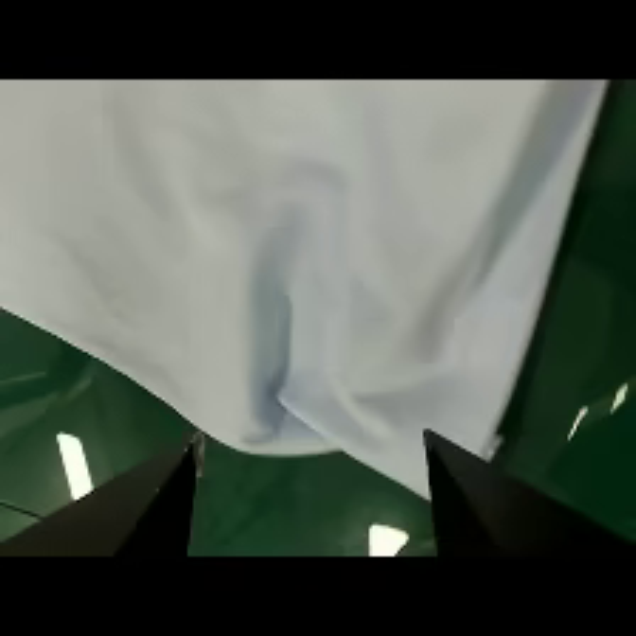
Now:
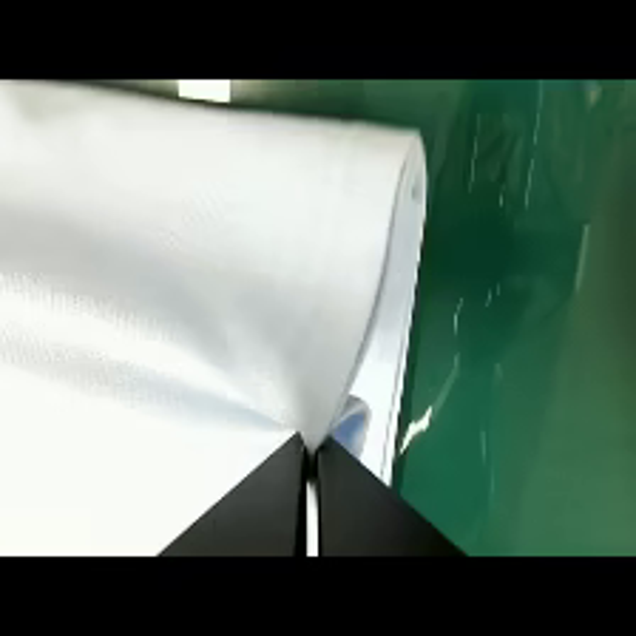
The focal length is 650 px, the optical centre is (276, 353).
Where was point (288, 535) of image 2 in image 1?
on the gripper
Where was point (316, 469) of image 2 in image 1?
on the gripper
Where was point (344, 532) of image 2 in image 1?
on the gripper
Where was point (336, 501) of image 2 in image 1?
on the gripper
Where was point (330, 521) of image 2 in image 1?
on the gripper
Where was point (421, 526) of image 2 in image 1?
on the gripper
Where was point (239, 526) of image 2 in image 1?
on the gripper
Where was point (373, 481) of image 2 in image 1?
on the gripper
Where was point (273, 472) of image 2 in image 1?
on the gripper
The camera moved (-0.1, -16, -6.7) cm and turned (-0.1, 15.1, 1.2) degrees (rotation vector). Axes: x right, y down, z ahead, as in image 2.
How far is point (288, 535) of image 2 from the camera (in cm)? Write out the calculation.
Same point in image 1: it moves with the camera, so can't triangulate
Depth ≈ 11.5 cm
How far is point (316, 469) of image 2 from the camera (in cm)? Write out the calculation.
Same point in image 1: it moves with the camera, so can't triangulate
Depth ≈ 14.7 cm
